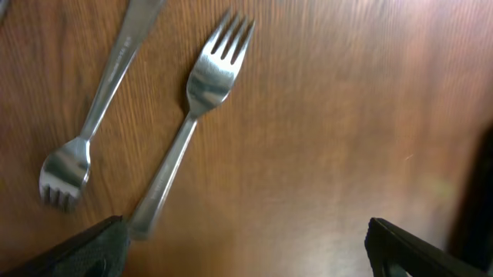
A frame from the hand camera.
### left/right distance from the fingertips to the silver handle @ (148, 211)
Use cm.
To line the gripper up with the silver handle @ (148, 211), it needs to move 7.7 centimetres to the left.

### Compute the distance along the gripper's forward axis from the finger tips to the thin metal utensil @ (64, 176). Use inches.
To be level with the thin metal utensil @ (64, 176), the gripper must still advance 3.1 inches.

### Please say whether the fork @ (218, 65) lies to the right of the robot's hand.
nope

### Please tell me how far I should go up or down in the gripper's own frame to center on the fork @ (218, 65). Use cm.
The TCP, moving up or down in the gripper's frame to center on the fork @ (218, 65), needs to go 4.6 centimetres up.

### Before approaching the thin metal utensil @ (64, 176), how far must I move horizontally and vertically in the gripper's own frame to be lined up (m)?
Aligning the claw with the thin metal utensil @ (64, 176) in the gripper's own frame takes 0.130 metres to the left and 0.029 metres down.

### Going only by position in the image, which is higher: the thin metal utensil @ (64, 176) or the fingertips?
In the image, the thin metal utensil @ (64, 176) appears higher than the fingertips.

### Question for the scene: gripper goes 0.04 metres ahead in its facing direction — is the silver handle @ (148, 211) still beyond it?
yep

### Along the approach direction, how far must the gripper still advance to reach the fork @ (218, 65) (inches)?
Only counting the approach direction, the fork @ (218, 65) is forward of the fingertip plane by 3.9 inches.

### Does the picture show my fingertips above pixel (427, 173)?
Nope.

